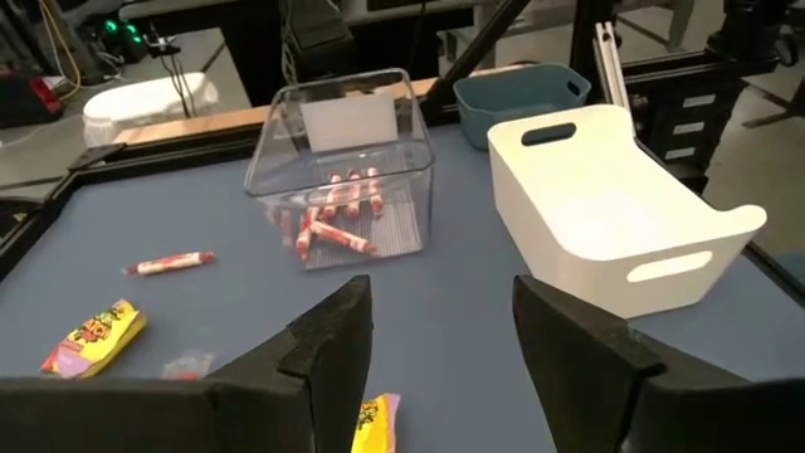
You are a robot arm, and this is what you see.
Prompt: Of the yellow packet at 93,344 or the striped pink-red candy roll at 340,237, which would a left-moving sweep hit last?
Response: the yellow packet

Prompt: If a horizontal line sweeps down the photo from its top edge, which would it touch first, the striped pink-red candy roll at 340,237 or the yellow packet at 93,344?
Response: the striped pink-red candy roll

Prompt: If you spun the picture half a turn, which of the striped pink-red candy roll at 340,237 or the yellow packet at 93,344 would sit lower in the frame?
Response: the striped pink-red candy roll

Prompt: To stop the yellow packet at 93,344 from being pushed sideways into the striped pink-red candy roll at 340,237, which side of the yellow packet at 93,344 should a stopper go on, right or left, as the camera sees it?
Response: right

